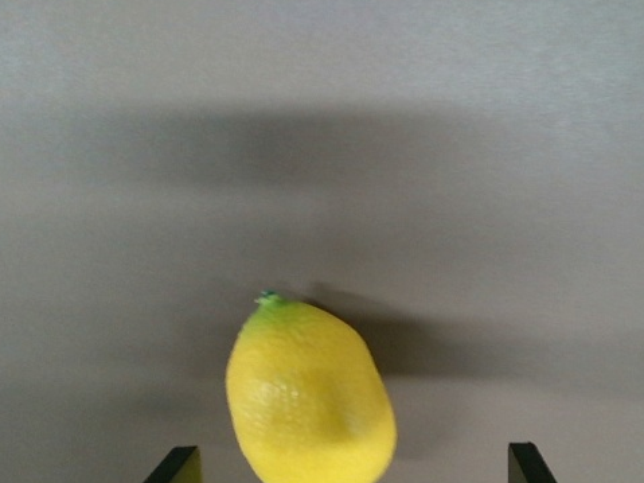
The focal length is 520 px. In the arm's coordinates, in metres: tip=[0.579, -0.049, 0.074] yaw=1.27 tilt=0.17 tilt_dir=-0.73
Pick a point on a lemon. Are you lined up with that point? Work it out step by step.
Lemon: pixel (313, 421)
Where the gripper would land: (371, 375)
Offset right in the image: about -0.019 m
Offset up in the image: about -0.008 m
Image right, in the arm's axes = (cos(yaw), sin(yaw)) = (cos(1.27), sin(1.27)) = (0.296, 0.955)
Image up, in the arm's axes = (-sin(yaw), cos(yaw)) = (-0.955, 0.296)
Move = offset right * image right + offset up * image up = -0.019 * (0.296, 0.955) + (-0.008) * (-0.955, 0.296) = (0.002, -0.021) m
New position = tip + move = (0.579, -0.049) + (0.002, -0.021) = (0.581, -0.070) m
Length of the move = sqrt(0.002^2 + (-0.021)^2) = 0.021 m
Lined up (within 0.02 m)? 0.021 >= 0.02, so no
